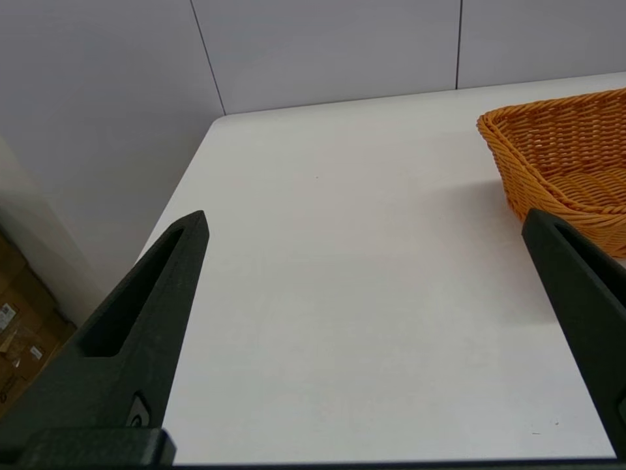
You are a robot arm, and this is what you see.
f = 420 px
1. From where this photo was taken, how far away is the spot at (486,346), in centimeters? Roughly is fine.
33 cm
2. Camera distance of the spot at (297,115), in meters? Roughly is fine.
0.67 m
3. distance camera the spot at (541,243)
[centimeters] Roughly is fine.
11 cm
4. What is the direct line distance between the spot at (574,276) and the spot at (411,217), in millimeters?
368 mm
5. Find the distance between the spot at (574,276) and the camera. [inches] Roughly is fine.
4 in
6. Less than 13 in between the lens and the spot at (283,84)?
No
